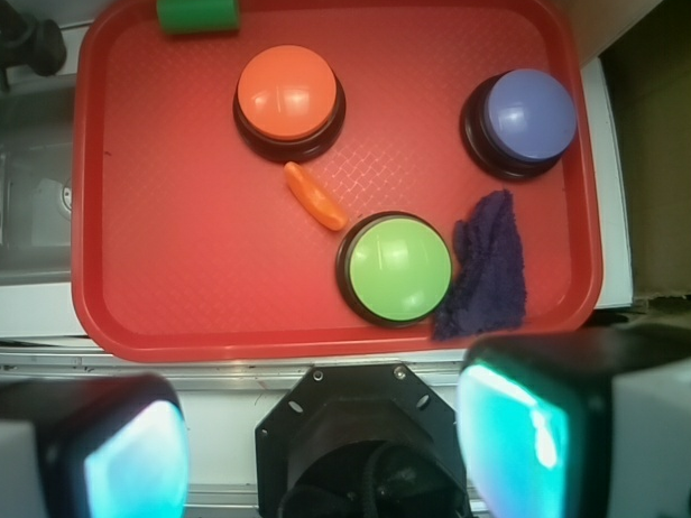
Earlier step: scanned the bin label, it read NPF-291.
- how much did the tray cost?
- Can't tell from a photo.
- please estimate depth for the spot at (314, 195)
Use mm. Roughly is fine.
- 263 millimeters
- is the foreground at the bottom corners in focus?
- No, the bottom corners look blurry.
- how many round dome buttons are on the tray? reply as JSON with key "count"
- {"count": 3}
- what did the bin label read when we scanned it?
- The bin label read NPF-291.
